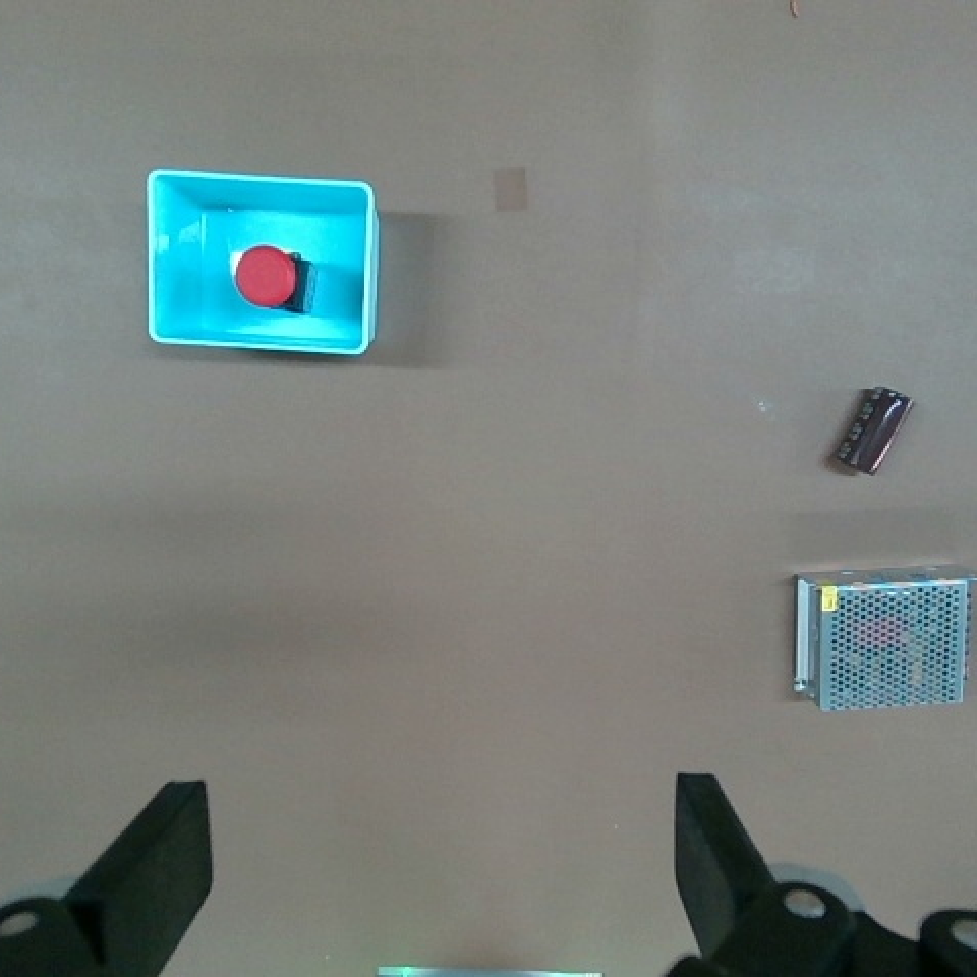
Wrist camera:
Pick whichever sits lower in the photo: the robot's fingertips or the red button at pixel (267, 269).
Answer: the robot's fingertips
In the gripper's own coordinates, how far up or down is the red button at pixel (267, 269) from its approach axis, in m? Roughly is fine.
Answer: 0.18 metres up
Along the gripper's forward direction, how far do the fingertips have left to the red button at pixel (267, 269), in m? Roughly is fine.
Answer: around 0.35 metres
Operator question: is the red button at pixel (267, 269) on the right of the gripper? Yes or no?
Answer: no
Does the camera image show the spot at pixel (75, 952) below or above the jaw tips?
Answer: below
